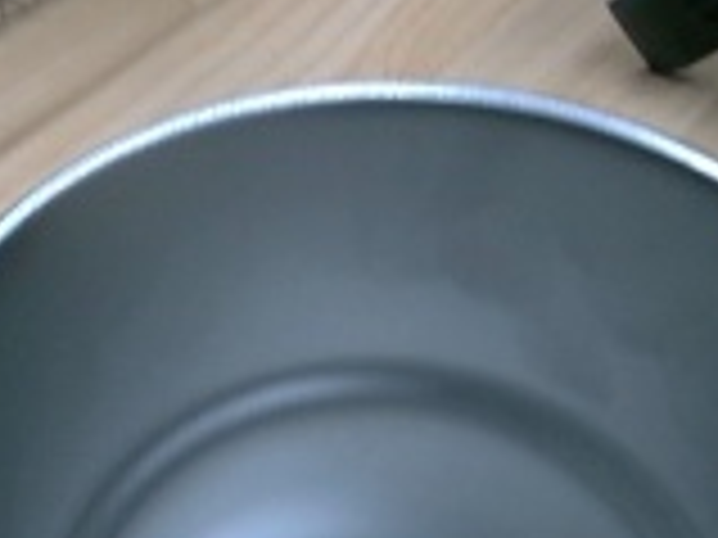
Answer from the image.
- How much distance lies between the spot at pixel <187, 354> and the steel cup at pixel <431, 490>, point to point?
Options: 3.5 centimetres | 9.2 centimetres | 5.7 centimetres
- 3.5 centimetres
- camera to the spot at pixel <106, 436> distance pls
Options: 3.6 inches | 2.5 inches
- 3.6 inches
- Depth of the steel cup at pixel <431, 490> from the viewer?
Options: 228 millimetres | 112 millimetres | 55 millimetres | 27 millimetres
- 112 millimetres
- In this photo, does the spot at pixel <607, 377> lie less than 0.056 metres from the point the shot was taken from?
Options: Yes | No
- No
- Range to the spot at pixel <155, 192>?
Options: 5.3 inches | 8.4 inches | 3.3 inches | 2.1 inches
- 3.3 inches
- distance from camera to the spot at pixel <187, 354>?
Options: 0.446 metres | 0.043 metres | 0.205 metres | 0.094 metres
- 0.094 metres
